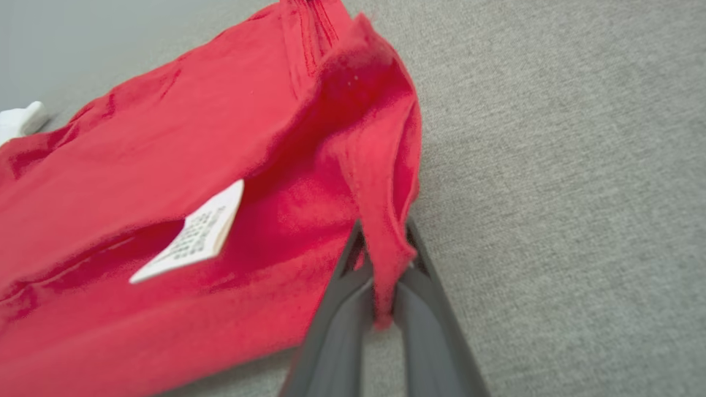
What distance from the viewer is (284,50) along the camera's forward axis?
218 millimetres

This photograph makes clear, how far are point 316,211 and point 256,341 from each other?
0.160 ft

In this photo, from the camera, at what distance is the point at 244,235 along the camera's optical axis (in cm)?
14.1

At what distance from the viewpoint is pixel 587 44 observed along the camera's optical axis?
0.15 meters

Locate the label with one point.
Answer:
(191, 235)

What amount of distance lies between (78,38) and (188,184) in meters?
0.72

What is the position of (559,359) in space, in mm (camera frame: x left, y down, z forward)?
(-57, 45, 97)

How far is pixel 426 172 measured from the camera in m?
0.14

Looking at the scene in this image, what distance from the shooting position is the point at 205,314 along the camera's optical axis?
135mm

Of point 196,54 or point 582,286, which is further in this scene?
point 196,54

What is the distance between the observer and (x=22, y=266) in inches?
7.16

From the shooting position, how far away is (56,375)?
0.14 metres

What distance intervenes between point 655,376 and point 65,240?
24.4cm

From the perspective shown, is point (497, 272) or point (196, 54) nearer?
point (497, 272)

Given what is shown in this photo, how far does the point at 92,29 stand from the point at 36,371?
28.92 inches

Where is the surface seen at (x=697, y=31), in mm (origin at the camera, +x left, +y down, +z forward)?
(-137, -67, 131)

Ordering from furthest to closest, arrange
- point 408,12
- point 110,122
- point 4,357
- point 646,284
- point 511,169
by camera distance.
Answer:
1. point 110,122
2. point 408,12
3. point 4,357
4. point 511,169
5. point 646,284

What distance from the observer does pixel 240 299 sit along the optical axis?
0.13 meters
